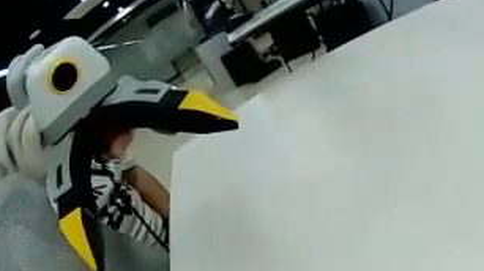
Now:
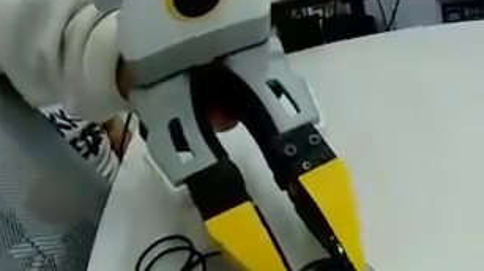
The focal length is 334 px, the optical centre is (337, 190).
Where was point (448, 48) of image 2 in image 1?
[461, 25]
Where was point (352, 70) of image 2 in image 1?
[376, 73]
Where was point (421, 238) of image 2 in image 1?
out of view
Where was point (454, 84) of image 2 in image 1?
out of view
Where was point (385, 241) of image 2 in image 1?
out of view
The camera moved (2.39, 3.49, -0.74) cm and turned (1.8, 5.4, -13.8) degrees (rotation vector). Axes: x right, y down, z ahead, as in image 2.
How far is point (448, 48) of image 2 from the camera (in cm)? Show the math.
In image 1: (461, 25)
Lens distortion: too large to triangulate
Depth by eye ≈ 47.0 cm
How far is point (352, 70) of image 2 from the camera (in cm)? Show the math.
In image 1: (376, 73)
Lens distortion: too large to triangulate
Depth by eye ≈ 42.4 cm
